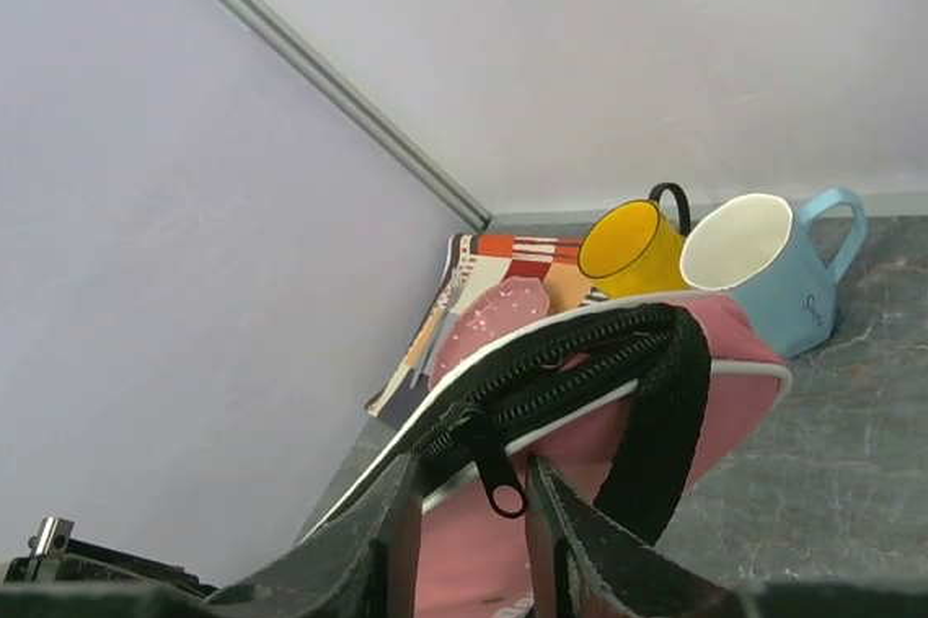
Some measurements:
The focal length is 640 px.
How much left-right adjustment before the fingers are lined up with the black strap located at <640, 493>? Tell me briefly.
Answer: Just about 4.0 centimeters right.
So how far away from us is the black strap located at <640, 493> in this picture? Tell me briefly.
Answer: Its depth is about 15.6 centimeters.
